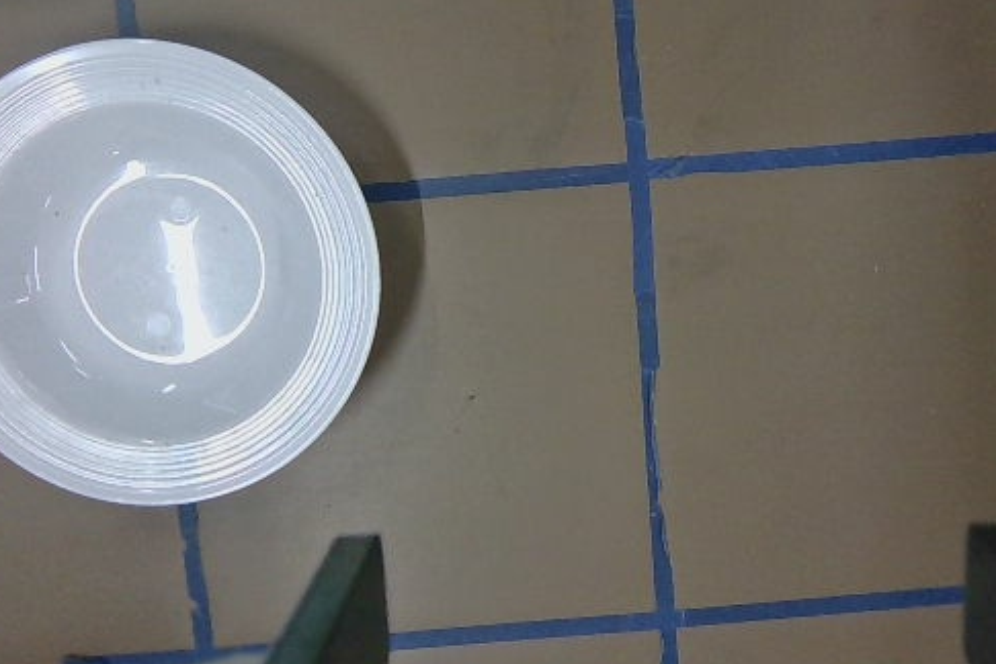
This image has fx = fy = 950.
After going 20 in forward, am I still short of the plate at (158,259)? no
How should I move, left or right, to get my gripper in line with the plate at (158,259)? Relative to the end effector, the plate at (158,259) falls on the left.
